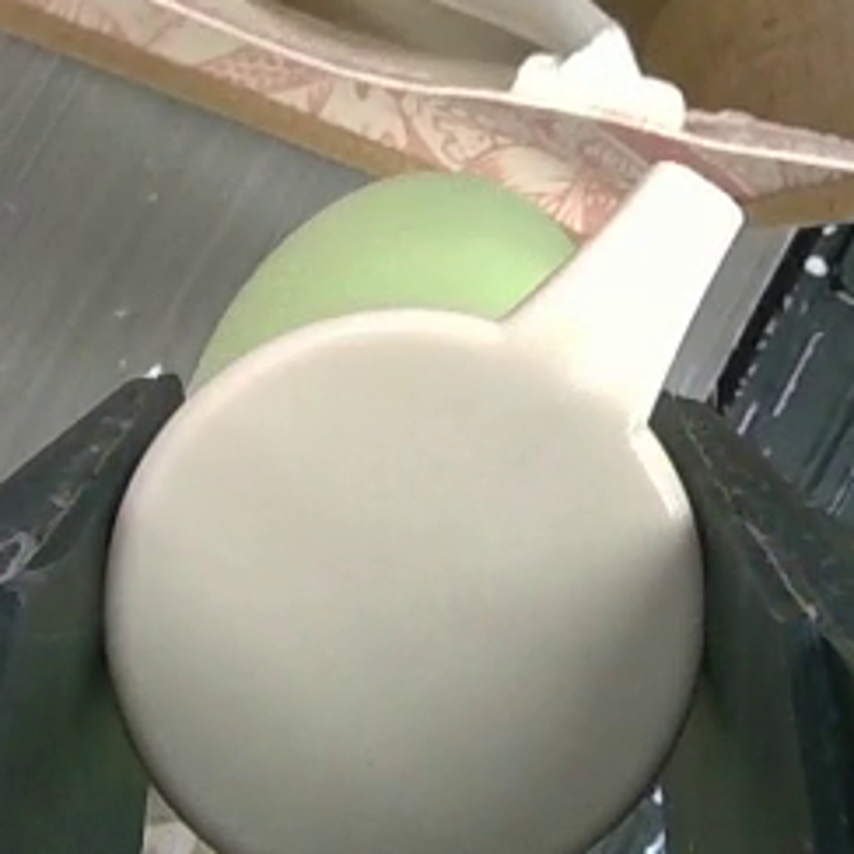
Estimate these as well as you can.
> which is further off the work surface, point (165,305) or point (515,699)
point (515,699)
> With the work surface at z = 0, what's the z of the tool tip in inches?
approx. 14.7 inches
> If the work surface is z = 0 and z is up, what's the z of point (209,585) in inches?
approx. 16.0 inches
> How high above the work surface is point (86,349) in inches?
approx. 0.0 inches
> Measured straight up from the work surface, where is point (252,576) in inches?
approx. 16.1 inches
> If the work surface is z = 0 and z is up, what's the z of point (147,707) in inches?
approx. 16.0 inches
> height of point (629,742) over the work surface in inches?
approx. 16.2 inches
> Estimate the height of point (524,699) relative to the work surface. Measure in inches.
approx. 16.2 inches
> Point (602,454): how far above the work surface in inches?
approx. 16.2 inches
